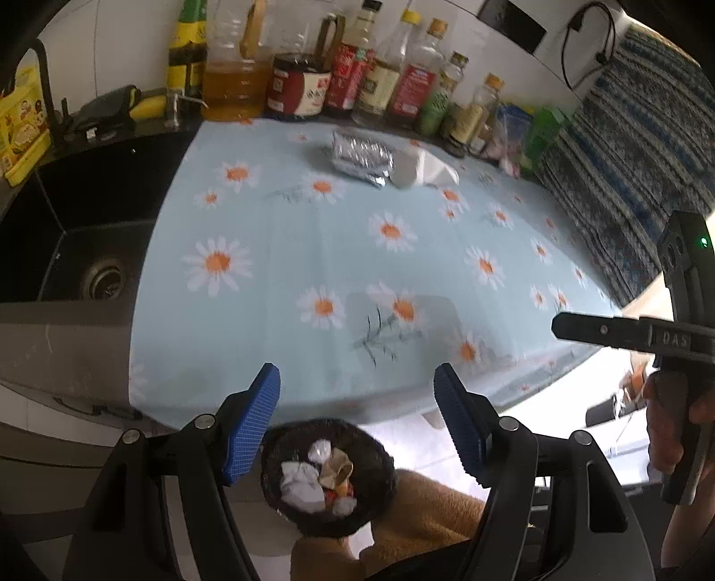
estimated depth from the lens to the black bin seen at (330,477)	49.2 centimetres
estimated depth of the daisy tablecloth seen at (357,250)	27.3 centimetres
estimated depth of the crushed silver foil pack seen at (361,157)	29.9 centimetres
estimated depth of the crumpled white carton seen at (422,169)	32.9 centimetres
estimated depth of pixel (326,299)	23.5 centimetres
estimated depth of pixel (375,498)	44.8 centimetres
